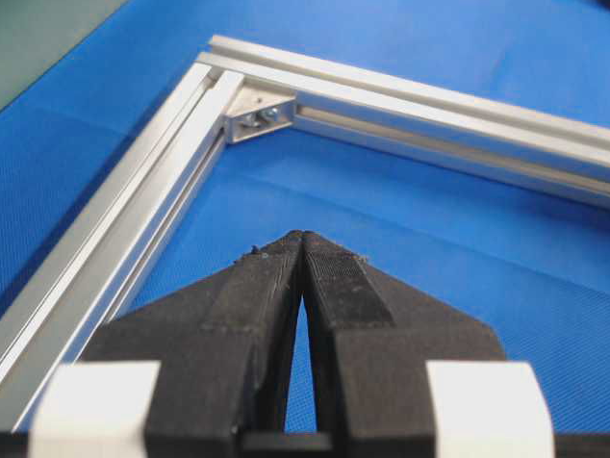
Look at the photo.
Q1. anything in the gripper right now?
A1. No, nothing

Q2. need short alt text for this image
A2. Gripper over blue surface with metal frame corner

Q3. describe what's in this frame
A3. A dark two-fingered gripper with white patches points toward a blue surface, where two silver metal rails meet at a corner joined by a small bracket.

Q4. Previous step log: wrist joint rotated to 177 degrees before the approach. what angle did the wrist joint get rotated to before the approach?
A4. It was rotated to 177 degrees.

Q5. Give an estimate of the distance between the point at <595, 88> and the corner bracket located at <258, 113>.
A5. 9 inches

